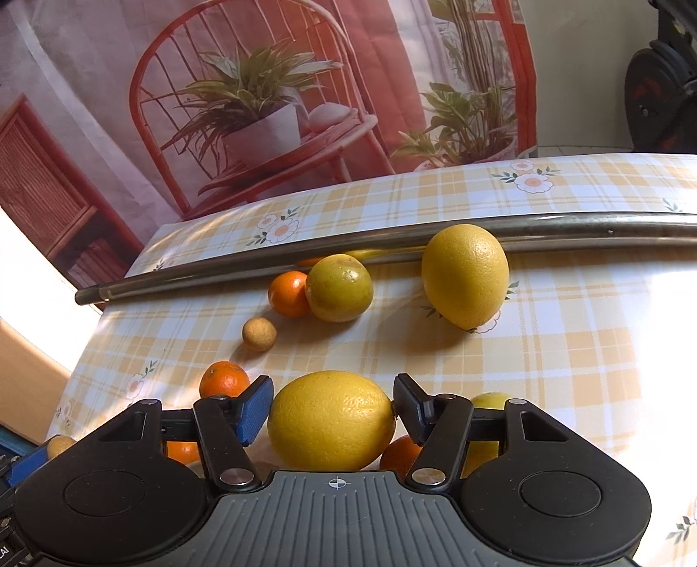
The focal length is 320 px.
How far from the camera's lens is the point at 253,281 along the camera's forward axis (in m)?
0.307

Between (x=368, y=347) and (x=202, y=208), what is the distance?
503 millimetres

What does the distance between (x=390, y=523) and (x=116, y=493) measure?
5.0 centimetres

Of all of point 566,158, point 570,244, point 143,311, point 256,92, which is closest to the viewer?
point 570,244

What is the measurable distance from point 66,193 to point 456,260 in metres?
0.645

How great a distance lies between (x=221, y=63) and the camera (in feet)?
1.328

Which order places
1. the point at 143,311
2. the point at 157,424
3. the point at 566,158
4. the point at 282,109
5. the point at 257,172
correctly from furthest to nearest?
the point at 257,172, the point at 282,109, the point at 143,311, the point at 566,158, the point at 157,424

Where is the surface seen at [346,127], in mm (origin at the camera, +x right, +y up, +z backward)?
(23, 343, -562)

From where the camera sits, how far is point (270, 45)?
1.341 feet

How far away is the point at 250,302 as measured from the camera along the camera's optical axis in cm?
29.1

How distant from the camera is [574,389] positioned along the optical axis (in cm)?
14.4

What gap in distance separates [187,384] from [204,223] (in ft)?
0.919

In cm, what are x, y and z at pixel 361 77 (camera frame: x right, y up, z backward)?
(5.2, 43.0, -50.6)

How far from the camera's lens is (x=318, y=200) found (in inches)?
14.32

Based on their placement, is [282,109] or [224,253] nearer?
[224,253]

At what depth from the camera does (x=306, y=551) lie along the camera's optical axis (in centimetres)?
4.1

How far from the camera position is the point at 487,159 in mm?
696

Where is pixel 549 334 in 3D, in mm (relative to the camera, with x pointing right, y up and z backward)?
(134, -18, -170)

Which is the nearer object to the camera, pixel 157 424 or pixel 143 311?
pixel 157 424

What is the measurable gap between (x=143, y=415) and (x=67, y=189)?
0.612 metres

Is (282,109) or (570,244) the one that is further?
(282,109)

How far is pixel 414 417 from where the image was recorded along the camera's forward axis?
99mm

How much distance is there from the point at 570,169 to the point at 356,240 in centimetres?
24.5
